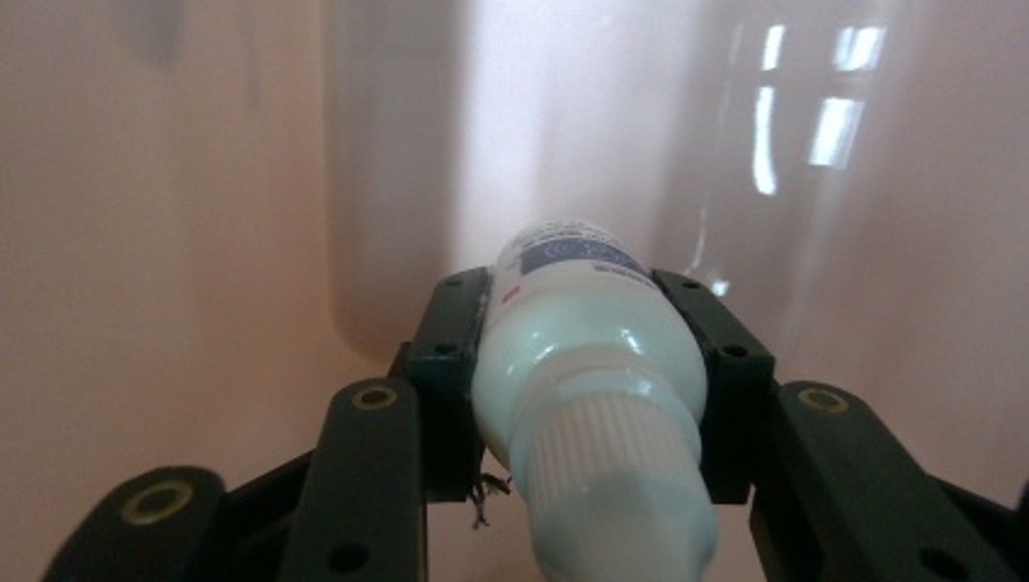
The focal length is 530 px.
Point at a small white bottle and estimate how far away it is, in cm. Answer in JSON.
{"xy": [581, 374], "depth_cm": 6.5}
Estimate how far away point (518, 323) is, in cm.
7.2
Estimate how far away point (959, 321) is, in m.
0.160
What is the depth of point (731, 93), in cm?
13.5
